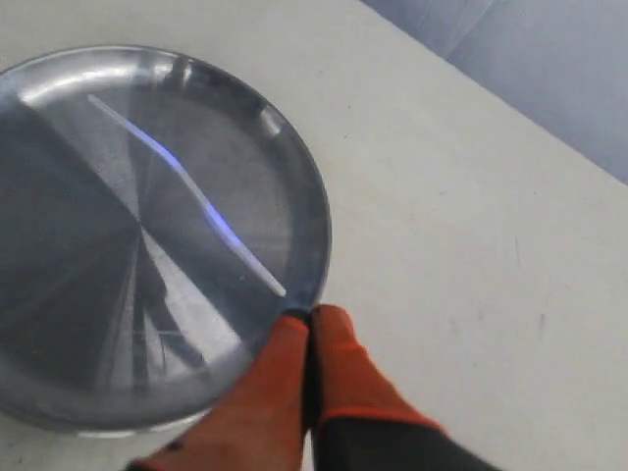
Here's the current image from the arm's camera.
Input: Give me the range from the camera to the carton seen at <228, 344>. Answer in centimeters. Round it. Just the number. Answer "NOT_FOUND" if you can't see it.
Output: NOT_FOUND
Input: i need the depth for the spot at <120, 190>
Answer in centimeters. Round it. Just the number.
Output: 33
Input: Along the viewing direction, how far away is the stick seen at <190, 186>? Answer in centimeters. Round it. Just the number. Answer "NOT_FOUND" if you can't see it.
Output: 35
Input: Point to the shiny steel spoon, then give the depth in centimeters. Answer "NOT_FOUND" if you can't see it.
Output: NOT_FOUND
